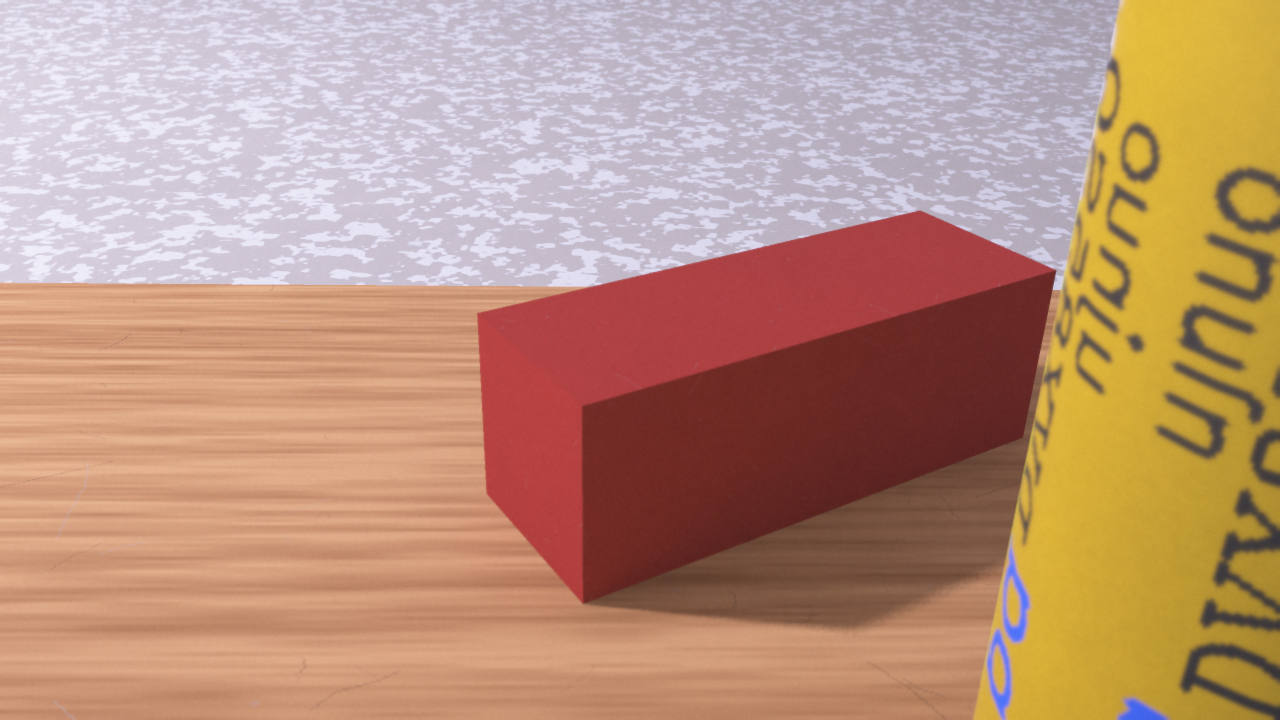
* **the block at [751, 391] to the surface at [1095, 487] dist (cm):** 9
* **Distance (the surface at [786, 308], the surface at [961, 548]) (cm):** 5
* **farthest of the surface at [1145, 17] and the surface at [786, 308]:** surface at [786, 308]
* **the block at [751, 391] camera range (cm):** 19
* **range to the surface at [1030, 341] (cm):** 22
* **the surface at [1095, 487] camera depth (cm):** 10
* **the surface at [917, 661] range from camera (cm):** 18
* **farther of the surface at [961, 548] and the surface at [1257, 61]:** surface at [961, 548]
